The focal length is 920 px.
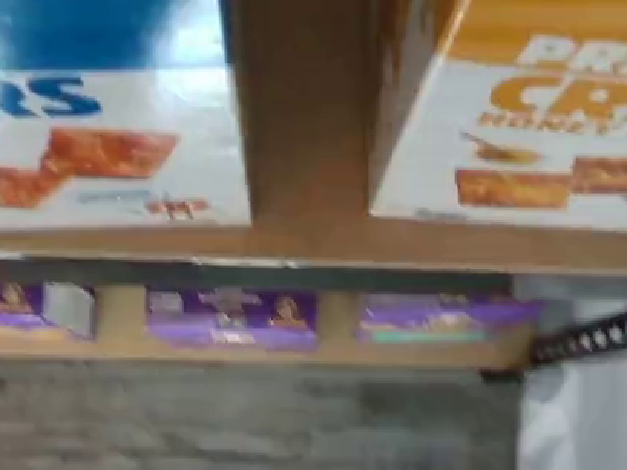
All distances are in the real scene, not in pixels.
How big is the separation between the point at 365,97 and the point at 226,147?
0.330 ft

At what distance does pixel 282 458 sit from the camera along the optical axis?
0.973m

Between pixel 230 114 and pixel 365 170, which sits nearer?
pixel 230 114

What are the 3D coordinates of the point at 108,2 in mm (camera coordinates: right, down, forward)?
(-29, -33, 132)

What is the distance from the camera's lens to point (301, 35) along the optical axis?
0.299 metres

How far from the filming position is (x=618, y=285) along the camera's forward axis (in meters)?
0.320

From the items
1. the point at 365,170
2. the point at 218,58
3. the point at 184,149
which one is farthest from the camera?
the point at 365,170

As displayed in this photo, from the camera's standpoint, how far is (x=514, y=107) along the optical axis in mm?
179

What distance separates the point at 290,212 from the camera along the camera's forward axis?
0.948 feet

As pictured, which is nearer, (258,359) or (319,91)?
(319,91)

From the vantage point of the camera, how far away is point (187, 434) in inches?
38.41

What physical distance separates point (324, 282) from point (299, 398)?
26.65 inches

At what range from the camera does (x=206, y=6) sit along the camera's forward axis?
0.439 ft

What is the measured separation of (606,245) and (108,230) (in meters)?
0.154

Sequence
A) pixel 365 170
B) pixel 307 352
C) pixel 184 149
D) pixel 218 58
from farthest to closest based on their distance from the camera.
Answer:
pixel 307 352, pixel 365 170, pixel 184 149, pixel 218 58

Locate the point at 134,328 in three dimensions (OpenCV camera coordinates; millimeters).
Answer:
(-182, 95, 927)

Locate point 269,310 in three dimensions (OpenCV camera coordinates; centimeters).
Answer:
(-3.5, 6.0, 73.2)

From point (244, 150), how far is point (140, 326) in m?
0.741

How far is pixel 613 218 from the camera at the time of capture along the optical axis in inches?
10.54

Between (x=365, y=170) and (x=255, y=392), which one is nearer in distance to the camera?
(x=365, y=170)

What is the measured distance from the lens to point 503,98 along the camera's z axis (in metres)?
0.174

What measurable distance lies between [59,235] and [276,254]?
2.67 inches

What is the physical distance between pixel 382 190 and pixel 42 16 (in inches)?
5.23
